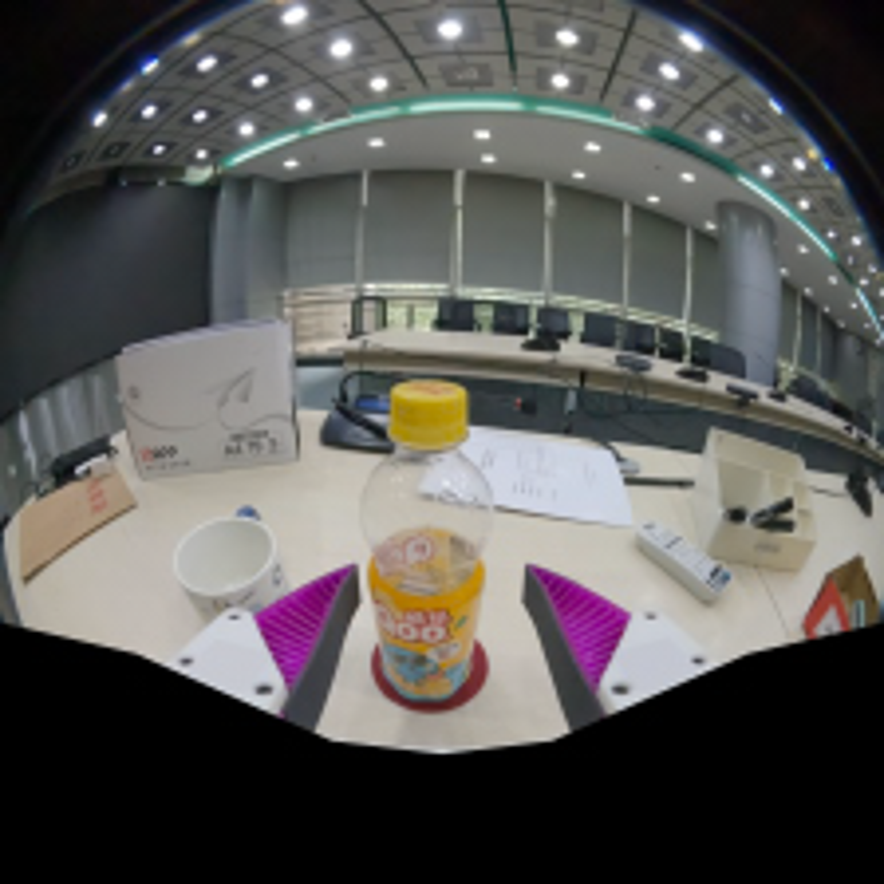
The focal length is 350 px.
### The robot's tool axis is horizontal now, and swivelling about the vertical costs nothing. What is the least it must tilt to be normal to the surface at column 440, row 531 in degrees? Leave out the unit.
21

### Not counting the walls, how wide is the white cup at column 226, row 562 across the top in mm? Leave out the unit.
90

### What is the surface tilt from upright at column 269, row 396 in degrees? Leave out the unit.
2

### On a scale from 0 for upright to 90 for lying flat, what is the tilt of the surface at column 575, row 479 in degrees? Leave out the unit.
86

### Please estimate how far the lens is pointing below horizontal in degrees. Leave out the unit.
24

